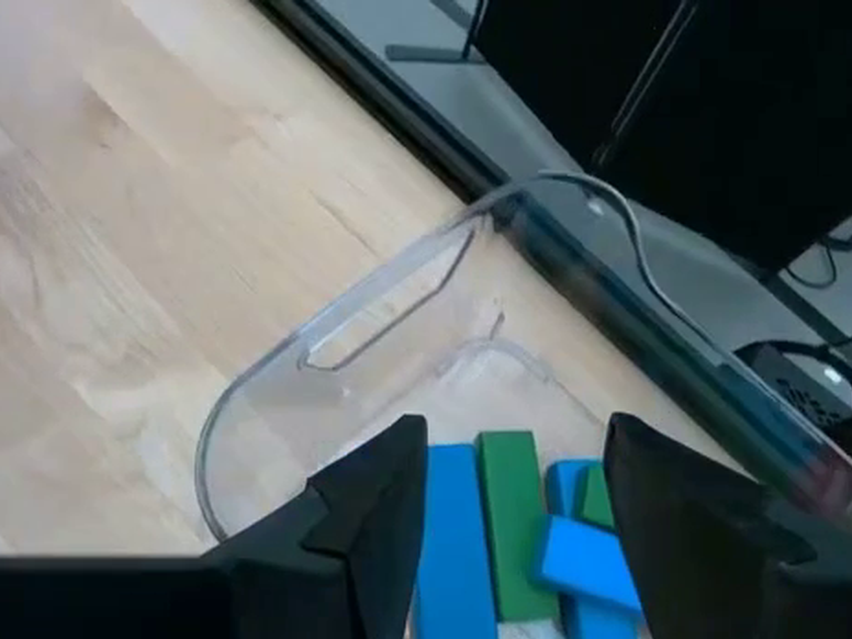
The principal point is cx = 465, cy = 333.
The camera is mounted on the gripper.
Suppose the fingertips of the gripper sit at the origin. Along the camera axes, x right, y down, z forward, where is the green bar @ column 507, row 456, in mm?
[5, 33, 141]

